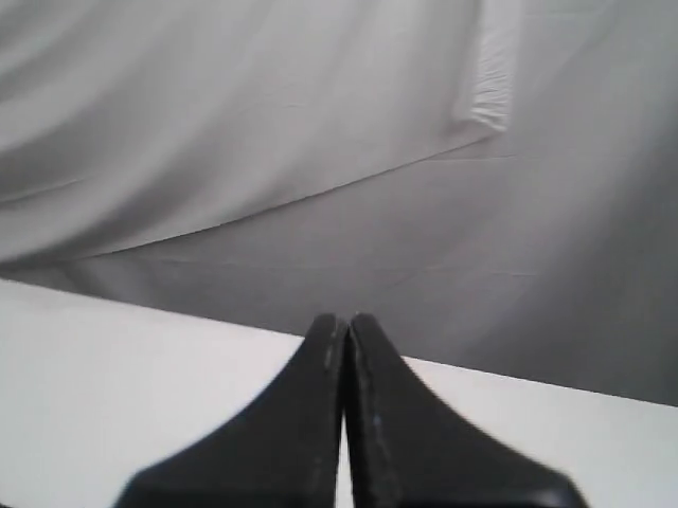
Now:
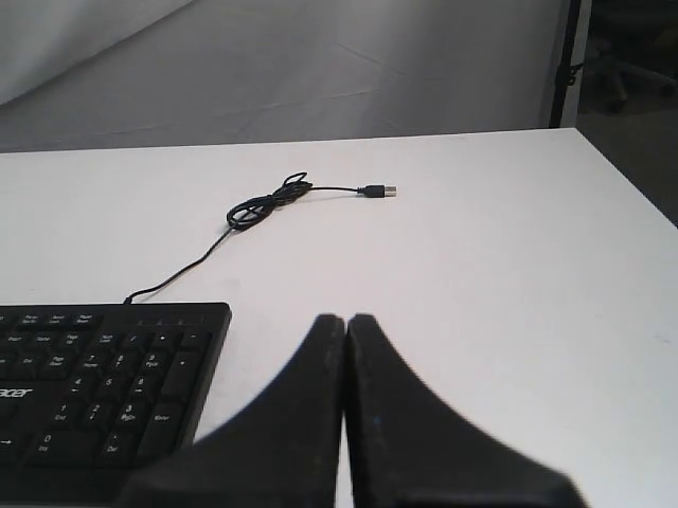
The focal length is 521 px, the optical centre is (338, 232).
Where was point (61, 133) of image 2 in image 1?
[241, 261]
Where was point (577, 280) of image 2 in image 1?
out of view
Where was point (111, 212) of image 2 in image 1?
hidden
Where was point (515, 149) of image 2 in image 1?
out of view
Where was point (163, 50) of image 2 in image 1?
[341, 209]
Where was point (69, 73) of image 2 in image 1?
[259, 215]
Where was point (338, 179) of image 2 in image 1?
hidden
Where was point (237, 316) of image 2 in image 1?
out of view
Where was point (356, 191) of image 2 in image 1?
hidden
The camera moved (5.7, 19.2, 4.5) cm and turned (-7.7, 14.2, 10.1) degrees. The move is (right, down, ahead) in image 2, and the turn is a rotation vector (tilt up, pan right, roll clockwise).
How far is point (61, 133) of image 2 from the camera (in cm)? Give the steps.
Same point in image 1: (241, 261)
Lens distortion: small
With the camera's turn undone = (241, 261) rotated by (7.7, -14.2, -10.1) degrees = (99, 220)
Parallax in y = 220 − 133 = 87 px
Pixels from centre = 220 − 232 = -12 px
Depth = (focal length × move down − pixels from centre × move ahead) / parallax = (521 × 19.2 − (-12) × 4.5) / 87 = (10003.2 − (-54)) / 87 = 10057.2 / 87 = 115.6 cm
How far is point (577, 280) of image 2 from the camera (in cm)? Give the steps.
Same point in image 1: out of view, so can't triangulate
Depth by eye ≈ 41.8 cm
